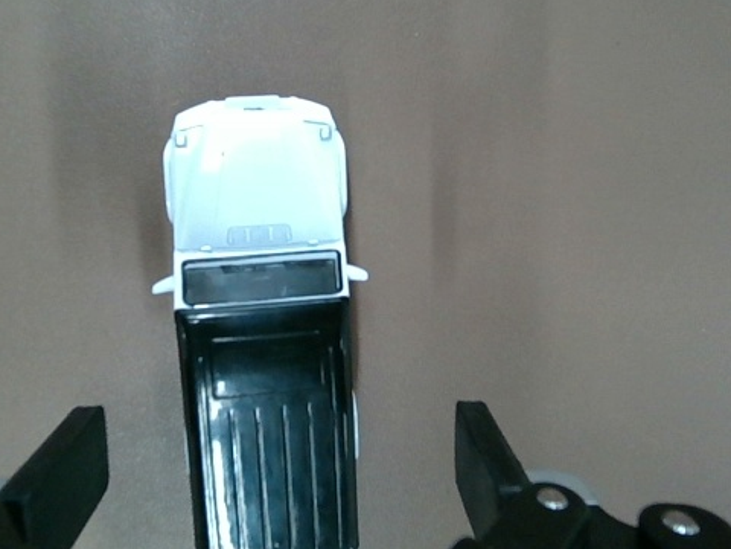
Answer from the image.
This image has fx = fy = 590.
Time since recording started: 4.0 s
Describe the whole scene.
A toy vehicle with a white hood and a black roof is seen from above on a plain brownish surface. The black fingers of a gripper show at the lower left and lower right, and the one on the right has silver screws.
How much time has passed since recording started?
4.0 seconds have passed since recording started.
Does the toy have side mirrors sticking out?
Yes, a side mirror sticks out on each side.
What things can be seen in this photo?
Toy vehicle, gripper fingers, brown surface
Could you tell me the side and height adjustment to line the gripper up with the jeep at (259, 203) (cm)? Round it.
1 left and 6 up
